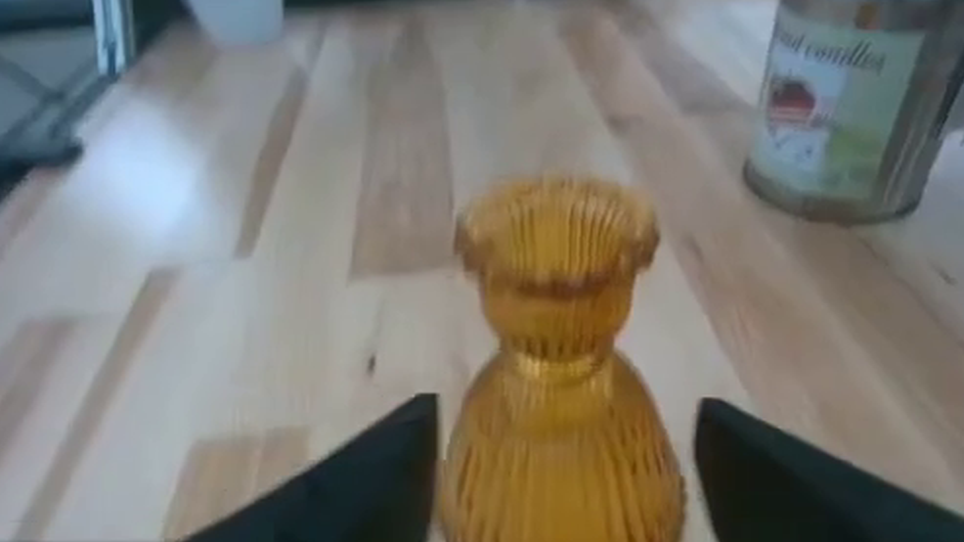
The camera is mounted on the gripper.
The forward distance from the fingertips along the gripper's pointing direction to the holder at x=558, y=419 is 19 millimeters.
